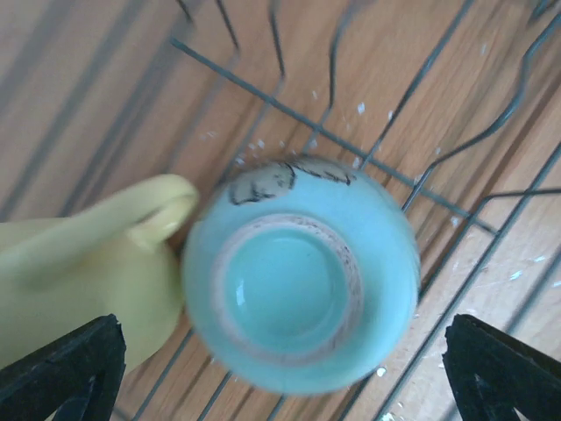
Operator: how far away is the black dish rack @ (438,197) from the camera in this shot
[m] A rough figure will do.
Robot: 0.19 meters from the camera.
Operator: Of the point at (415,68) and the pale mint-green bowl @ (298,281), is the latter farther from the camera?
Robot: Nope.
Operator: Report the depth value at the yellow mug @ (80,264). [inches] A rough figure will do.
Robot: Its depth is about 5 inches.
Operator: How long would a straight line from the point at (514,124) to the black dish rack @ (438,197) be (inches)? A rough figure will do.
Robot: Best guess: 2 inches.
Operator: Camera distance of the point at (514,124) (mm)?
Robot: Its depth is about 189 millimeters.
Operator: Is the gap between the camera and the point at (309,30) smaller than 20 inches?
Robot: Yep.
